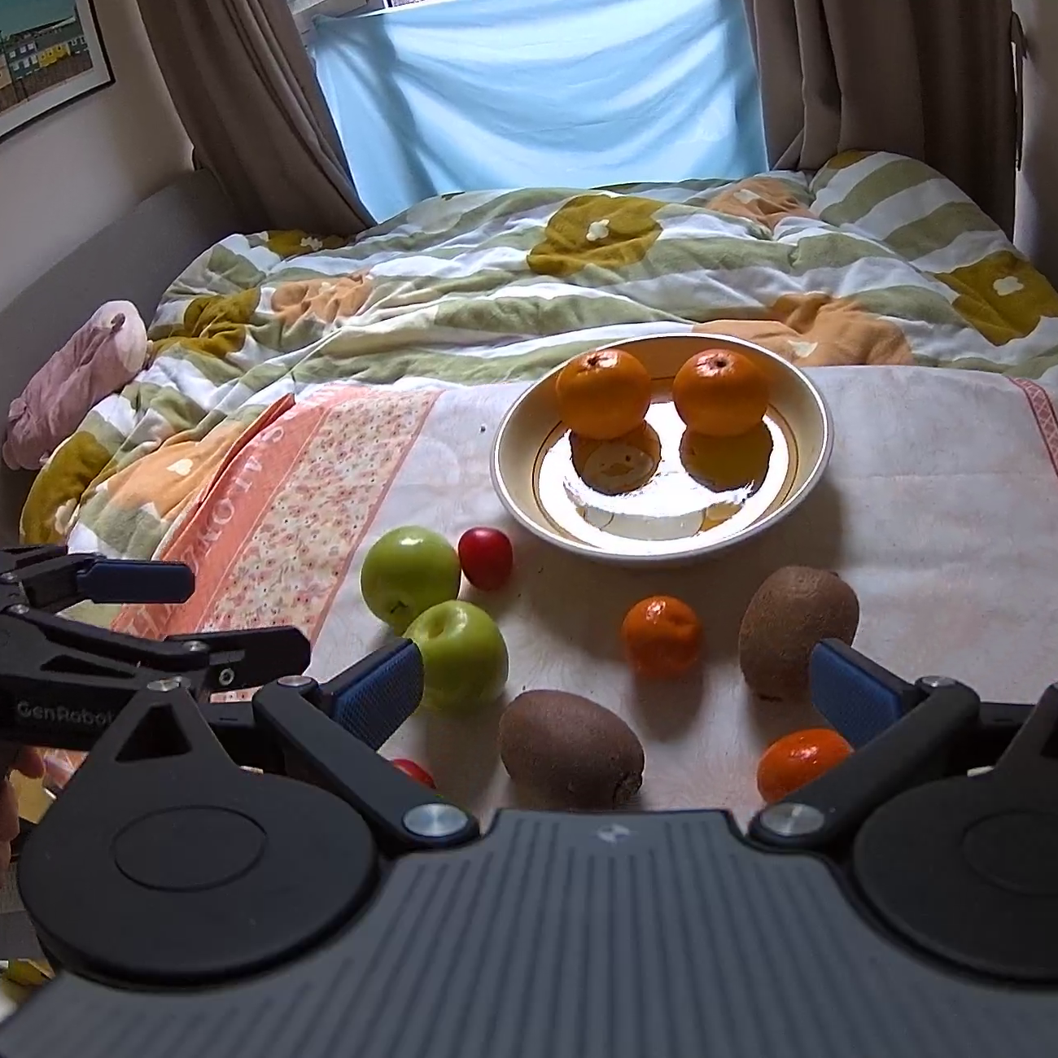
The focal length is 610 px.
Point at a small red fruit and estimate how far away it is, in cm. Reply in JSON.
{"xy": [482, 548], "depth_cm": 32.7}
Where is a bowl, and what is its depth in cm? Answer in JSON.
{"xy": [658, 494], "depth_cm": 35.7}
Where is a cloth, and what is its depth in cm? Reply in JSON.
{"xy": [455, 93], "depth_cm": 134.3}
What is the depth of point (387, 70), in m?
1.290
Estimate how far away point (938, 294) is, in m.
0.742
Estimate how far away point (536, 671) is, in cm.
29.4
